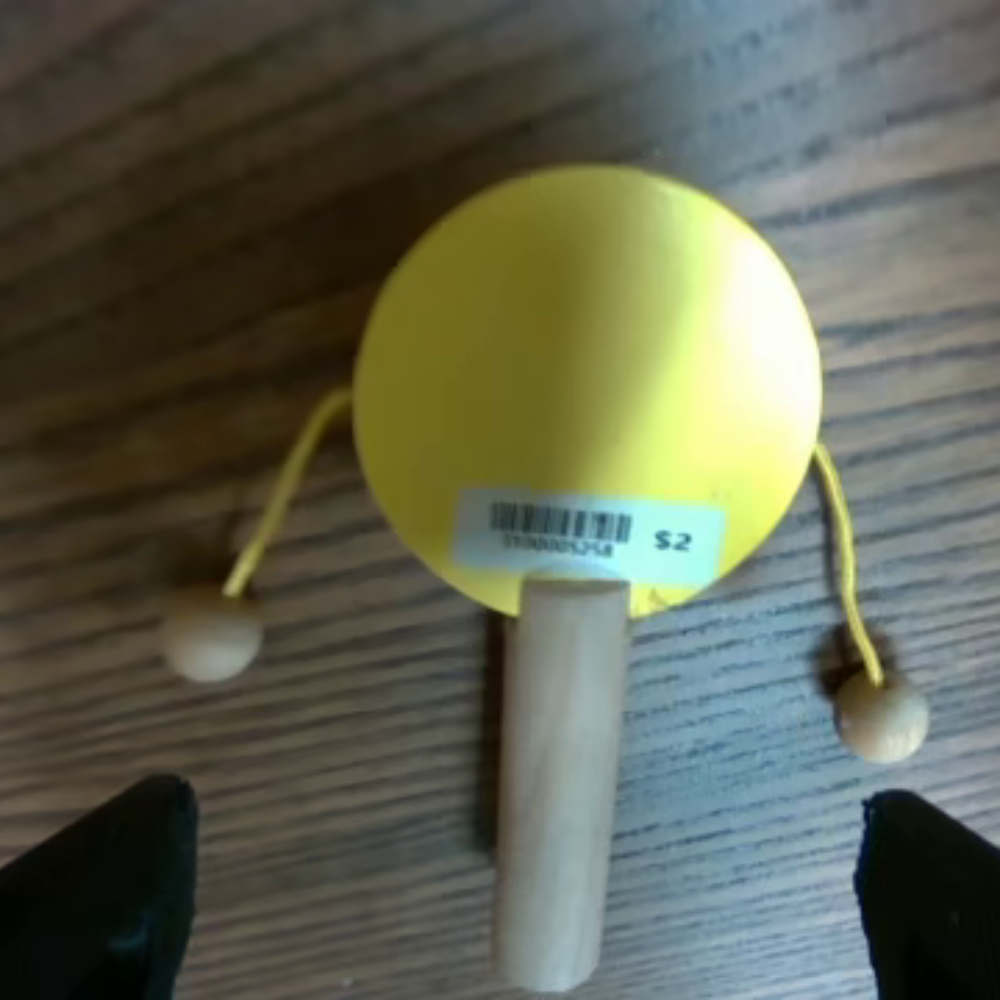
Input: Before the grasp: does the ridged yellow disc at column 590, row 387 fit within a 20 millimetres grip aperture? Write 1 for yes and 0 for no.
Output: 0
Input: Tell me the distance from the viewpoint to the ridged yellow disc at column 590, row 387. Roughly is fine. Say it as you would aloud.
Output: ninety-four millimetres
